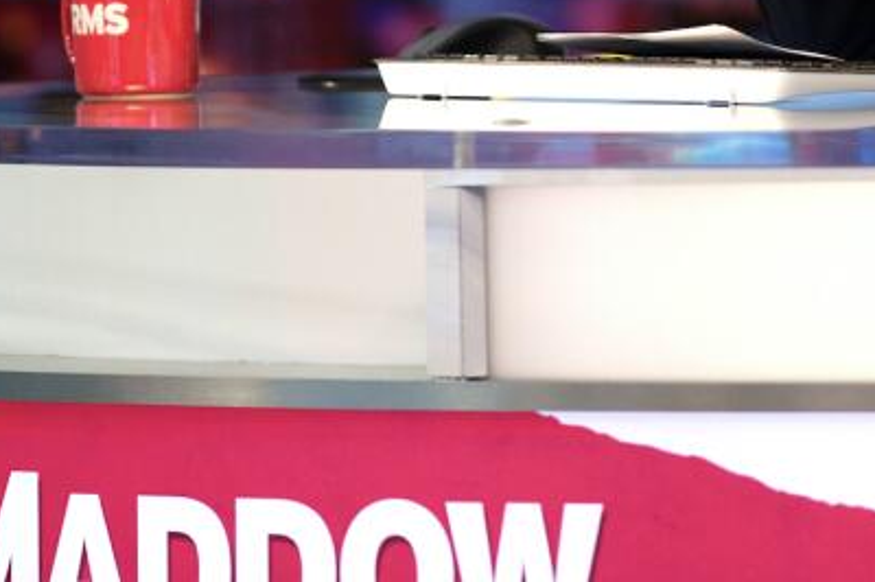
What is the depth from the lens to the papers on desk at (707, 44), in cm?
535.9
